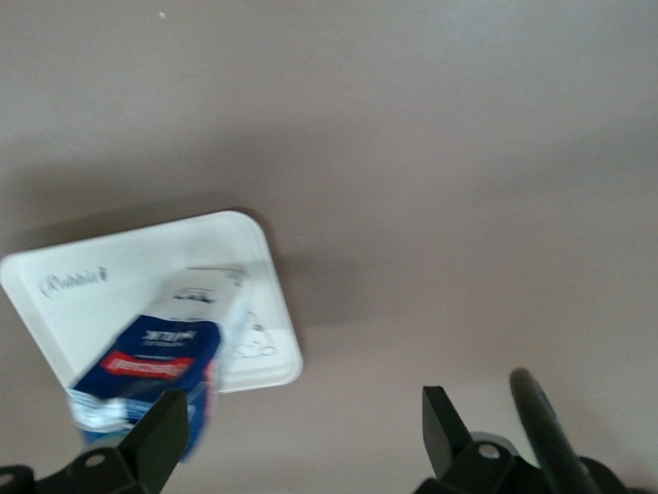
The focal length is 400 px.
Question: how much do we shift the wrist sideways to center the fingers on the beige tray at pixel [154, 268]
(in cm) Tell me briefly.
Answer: Just about 17.7 cm left.

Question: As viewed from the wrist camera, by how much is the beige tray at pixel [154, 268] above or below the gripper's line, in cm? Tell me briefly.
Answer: 0.8 cm up in the tool frame.

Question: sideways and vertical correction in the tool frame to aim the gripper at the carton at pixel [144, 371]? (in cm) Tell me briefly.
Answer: Go 11.4 cm left and 3.4 cm down.

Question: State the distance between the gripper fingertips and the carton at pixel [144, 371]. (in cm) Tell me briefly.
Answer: About 15.6 cm from the carton at pixel [144, 371].

